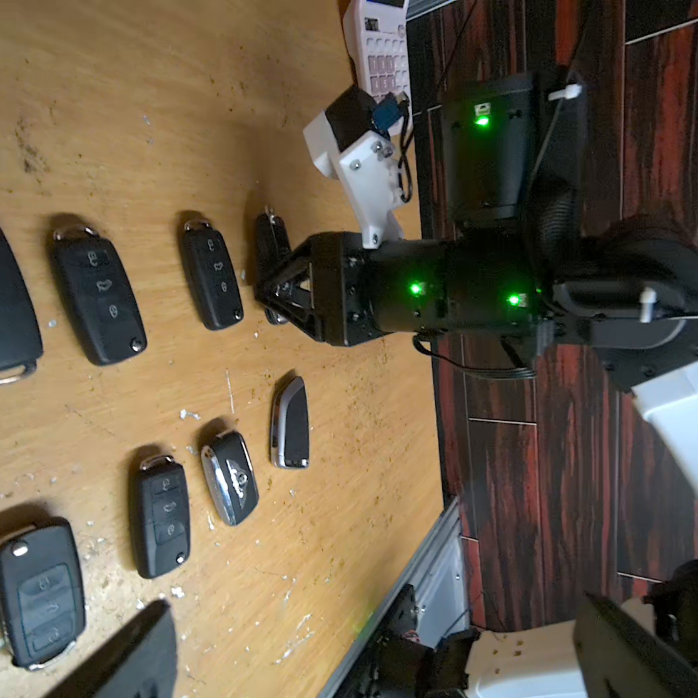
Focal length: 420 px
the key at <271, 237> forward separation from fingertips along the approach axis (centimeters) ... 30
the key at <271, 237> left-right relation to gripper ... left
